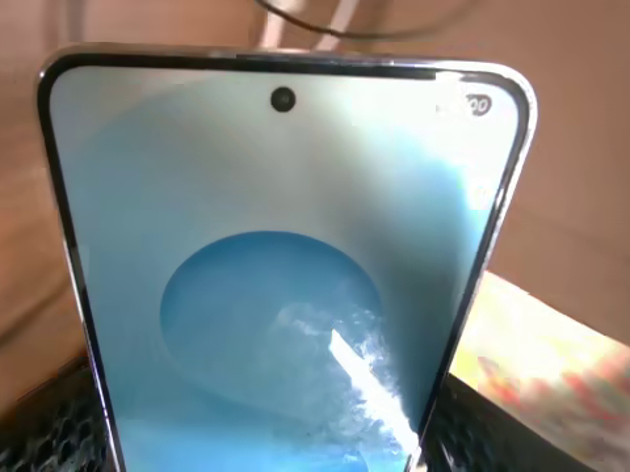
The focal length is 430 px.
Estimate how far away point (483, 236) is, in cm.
6.9
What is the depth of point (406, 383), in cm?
8.2
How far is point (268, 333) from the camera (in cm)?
7.8
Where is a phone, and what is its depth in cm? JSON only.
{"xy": [284, 184], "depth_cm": 6.6}
